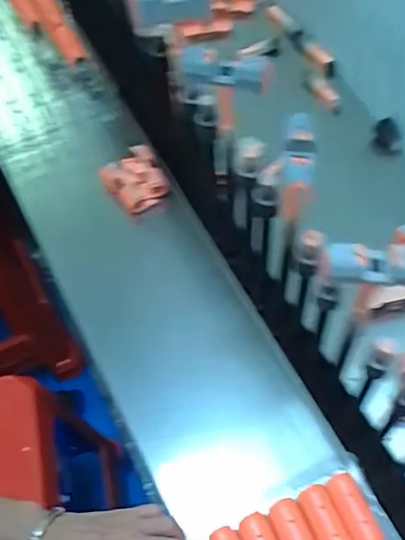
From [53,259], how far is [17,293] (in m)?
0.58

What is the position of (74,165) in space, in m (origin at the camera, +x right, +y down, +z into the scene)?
(-0.175, -0.135, 0.847)

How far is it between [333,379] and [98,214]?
40.4 centimetres

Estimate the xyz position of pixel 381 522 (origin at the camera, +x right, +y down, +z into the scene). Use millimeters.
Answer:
(174, 243, 487)

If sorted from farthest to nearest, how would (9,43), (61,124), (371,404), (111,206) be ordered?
(9,43)
(61,124)
(111,206)
(371,404)

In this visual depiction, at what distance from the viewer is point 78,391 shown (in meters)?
1.50

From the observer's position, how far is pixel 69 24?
37.46 inches

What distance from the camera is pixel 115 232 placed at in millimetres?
801

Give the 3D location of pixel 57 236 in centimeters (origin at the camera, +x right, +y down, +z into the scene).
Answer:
(-20.3, -3.8, 83.8)

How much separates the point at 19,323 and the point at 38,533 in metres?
1.00

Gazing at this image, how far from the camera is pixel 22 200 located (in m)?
0.83

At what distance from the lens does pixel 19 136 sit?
0.88 meters

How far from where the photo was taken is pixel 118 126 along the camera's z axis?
33.80 inches

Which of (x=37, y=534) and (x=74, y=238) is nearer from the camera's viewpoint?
(x=37, y=534)

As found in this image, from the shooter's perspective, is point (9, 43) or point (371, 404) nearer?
point (371, 404)

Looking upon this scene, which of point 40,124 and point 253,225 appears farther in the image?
point 40,124

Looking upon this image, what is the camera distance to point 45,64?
941 mm

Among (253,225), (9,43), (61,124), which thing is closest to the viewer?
(253,225)

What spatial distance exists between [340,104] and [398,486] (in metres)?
0.55

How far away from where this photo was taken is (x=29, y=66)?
947 millimetres

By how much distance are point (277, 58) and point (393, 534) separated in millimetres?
749

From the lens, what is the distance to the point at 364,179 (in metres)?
0.88

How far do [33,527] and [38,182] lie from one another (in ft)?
1.73
